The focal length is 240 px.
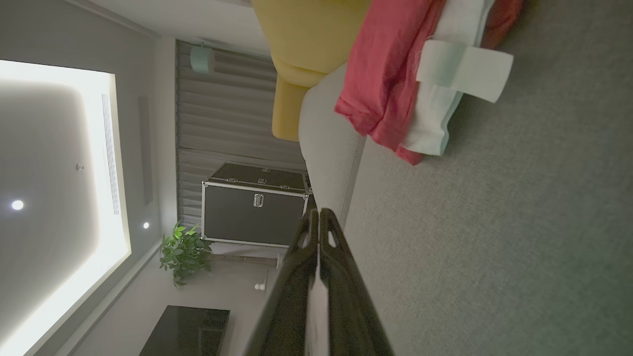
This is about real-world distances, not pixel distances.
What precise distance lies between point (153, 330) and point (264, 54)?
3.47 m

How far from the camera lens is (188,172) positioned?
12.117 feet

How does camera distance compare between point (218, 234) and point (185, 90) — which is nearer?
point (218, 234)

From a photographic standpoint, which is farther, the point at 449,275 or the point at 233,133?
the point at 233,133

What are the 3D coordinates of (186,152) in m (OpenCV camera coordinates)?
(-1.941, -0.667, 3.589)

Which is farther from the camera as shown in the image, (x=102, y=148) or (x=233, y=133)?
(x=233, y=133)

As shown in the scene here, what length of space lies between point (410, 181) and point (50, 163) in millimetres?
3091

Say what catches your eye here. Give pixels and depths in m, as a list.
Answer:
- black flight case (254, 205): 2.767 m
- plant (182, 252): 3.111 m

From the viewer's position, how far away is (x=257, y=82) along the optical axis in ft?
10.96

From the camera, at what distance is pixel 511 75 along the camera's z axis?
14.0cm

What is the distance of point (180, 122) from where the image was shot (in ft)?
11.31

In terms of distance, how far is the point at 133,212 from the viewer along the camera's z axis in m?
3.19

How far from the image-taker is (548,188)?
0.12 m

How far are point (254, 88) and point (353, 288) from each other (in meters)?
3.74

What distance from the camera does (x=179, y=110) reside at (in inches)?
133.51

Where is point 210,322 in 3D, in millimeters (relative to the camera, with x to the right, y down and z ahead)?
(-1152, 1362, 2614)

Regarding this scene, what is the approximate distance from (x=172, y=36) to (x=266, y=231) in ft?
8.80

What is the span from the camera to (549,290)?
0.11m
